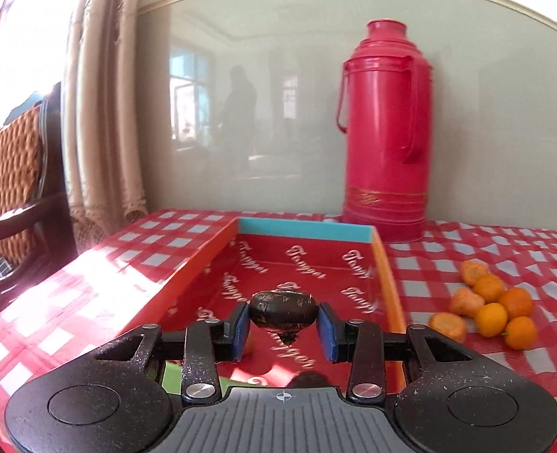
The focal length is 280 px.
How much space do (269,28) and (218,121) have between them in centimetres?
23.1

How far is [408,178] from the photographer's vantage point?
15.02 inches

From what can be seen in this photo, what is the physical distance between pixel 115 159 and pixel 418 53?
63.7 cm

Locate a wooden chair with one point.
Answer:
(15,190)

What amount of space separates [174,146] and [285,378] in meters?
0.58

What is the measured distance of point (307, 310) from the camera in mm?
129

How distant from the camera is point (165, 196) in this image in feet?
2.14

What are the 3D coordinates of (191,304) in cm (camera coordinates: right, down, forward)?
(-7.5, 6.7, 23.1)

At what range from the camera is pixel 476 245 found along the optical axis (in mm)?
379

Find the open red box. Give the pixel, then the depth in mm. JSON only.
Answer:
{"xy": [315, 261], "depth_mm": 338}

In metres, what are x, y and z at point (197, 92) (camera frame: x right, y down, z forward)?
(-0.178, -0.298, 0.560)

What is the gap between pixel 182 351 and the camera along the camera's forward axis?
0.09m

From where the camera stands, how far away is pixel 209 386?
0.202 feet

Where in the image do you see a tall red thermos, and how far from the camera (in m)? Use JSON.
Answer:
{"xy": [382, 138], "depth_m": 0.372}

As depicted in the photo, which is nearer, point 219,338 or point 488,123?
point 219,338

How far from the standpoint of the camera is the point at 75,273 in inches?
12.44

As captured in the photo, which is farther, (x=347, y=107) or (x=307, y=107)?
(x=307, y=107)

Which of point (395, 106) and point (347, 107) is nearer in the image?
point (395, 106)

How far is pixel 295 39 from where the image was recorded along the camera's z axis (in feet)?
1.58

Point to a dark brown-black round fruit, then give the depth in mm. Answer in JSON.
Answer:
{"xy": [283, 309], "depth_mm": 129}

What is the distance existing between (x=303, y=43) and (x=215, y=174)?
33.9 centimetres
